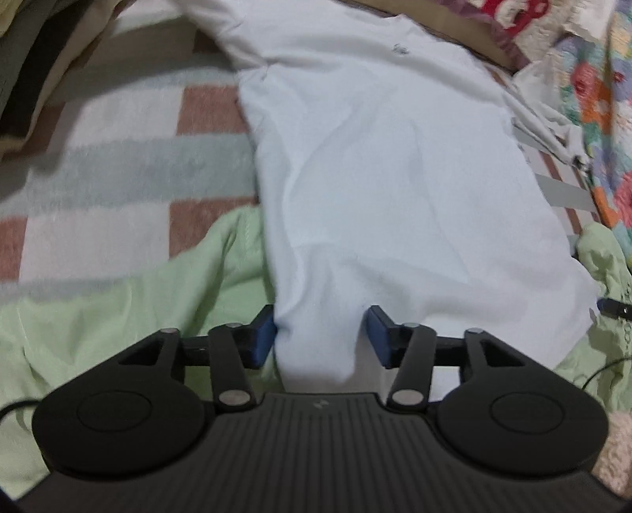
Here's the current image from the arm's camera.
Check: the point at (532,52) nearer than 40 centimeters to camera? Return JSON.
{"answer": false}
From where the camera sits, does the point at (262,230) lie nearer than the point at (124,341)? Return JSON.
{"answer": false}
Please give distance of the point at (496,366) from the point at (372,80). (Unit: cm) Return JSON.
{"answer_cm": 31.8}
